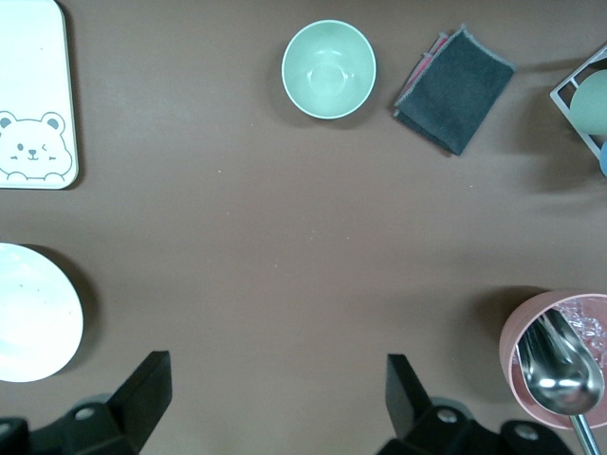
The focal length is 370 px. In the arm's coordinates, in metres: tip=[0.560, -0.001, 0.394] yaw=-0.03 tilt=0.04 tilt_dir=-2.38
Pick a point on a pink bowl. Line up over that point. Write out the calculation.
Pink bowl: pixel (524, 317)
Where the gripper would land: (303, 230)
Offset right in the image ≈ 0.294 m
Offset up in the image ≈ -0.110 m
Image right, in the arm's axes = (cos(yaw), sin(yaw)) = (cos(-0.03), sin(-0.03)) = (1.000, -0.030)
Image up, in the arm's axes = (-sin(yaw), cos(yaw)) = (0.030, 1.000)
Move = offset right × image right + offset up × image up = 0.294 × (1.000, -0.030) + (-0.110) × (0.030, 1.000) = (0.291, -0.119) m
Goal = tip + move = (0.560, -0.001) + (0.291, -0.119) = (0.851, -0.120) m
Length of the move = √(0.291² + (-0.119)²) = 0.314 m
Lined up already (within 0.02 m)? 0.314 ≥ 0.02, so no
